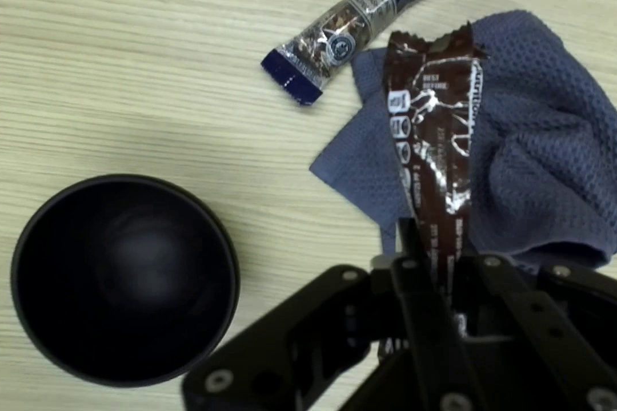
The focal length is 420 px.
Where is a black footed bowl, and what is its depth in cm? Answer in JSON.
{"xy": [125, 279], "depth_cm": 27.7}
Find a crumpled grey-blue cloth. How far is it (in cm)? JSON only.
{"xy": [559, 137], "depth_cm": 25.2}
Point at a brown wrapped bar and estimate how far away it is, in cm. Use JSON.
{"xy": [435, 148], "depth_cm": 13.0}
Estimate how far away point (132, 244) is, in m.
0.274
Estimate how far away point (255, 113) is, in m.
0.289
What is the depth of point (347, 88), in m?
0.291
